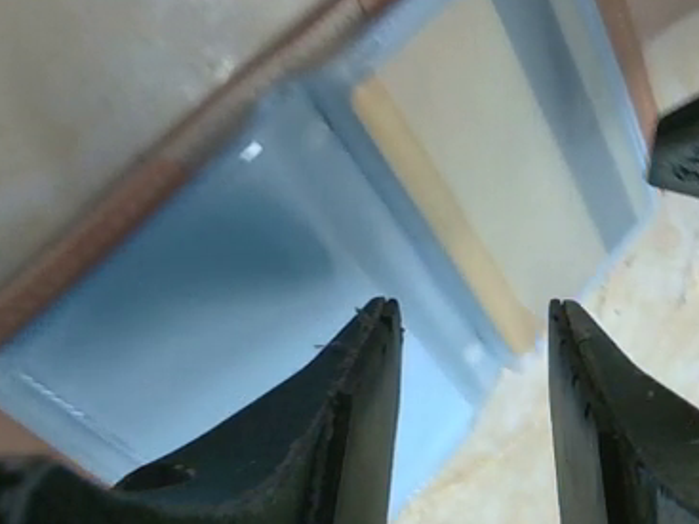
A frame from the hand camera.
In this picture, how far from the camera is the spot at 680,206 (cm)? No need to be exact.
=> 23 centimeters
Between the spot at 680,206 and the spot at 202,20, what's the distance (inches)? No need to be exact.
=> 6 inches
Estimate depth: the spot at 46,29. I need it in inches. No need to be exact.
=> 5 inches
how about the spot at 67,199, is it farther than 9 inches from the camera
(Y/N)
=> N
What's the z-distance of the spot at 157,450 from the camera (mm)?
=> 159 millimeters
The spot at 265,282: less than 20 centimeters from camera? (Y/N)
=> Y
